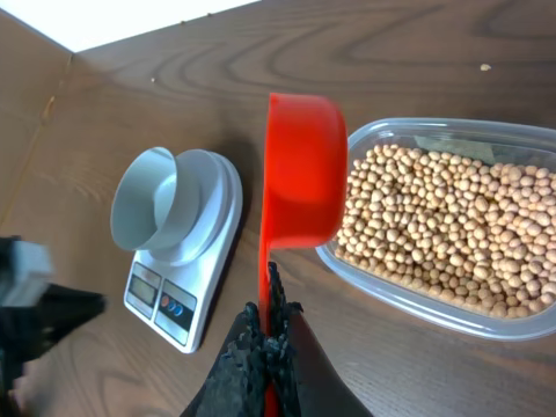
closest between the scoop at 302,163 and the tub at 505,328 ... the scoop
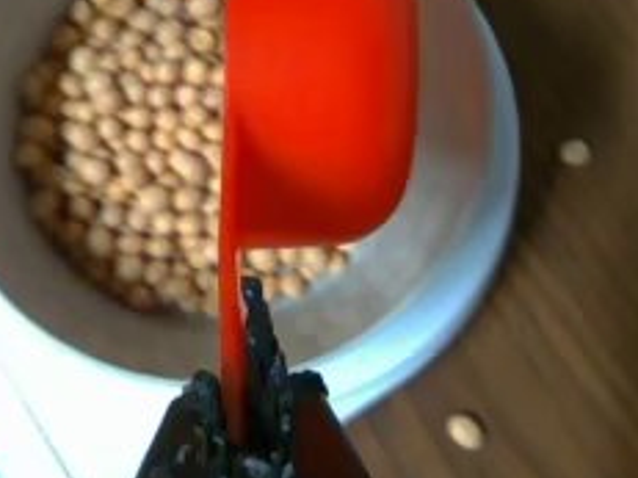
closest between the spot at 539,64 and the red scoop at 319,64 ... the red scoop at 319,64
